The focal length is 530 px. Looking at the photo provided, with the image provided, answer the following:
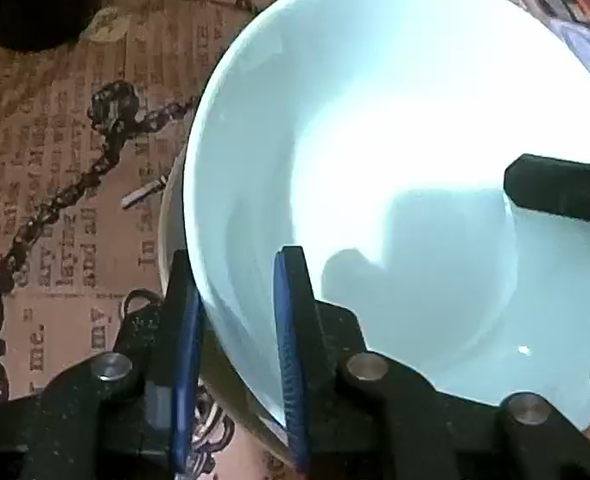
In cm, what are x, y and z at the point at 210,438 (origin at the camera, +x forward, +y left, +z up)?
(16.4, 2.6, -6.6)

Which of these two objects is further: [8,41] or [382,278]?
[8,41]

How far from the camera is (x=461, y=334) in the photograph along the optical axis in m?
0.17

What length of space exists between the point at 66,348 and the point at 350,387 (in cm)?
12.0

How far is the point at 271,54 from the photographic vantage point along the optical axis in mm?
136

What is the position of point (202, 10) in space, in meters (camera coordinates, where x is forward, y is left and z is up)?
(0.270, 0.050, 0.125)

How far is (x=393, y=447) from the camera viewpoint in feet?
0.23

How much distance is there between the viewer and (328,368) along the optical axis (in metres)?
0.09

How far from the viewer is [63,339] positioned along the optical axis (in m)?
0.17

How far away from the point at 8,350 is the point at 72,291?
0.106ft

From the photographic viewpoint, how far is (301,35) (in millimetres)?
141

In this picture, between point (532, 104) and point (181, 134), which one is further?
point (181, 134)

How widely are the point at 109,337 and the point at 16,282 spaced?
41mm

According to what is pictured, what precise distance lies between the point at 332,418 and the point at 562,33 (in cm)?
40.2

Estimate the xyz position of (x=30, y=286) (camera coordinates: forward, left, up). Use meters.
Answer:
(0.175, 0.093, -0.020)

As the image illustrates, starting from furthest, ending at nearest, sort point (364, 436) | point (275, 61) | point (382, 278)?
point (382, 278)
point (275, 61)
point (364, 436)

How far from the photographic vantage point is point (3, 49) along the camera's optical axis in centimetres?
24.6

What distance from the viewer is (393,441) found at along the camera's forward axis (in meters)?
0.07

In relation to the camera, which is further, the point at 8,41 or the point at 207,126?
the point at 8,41

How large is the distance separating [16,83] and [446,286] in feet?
0.73

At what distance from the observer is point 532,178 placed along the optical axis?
0.526 ft

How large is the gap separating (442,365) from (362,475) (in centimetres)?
9.1

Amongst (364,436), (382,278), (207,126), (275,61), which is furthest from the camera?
(382,278)
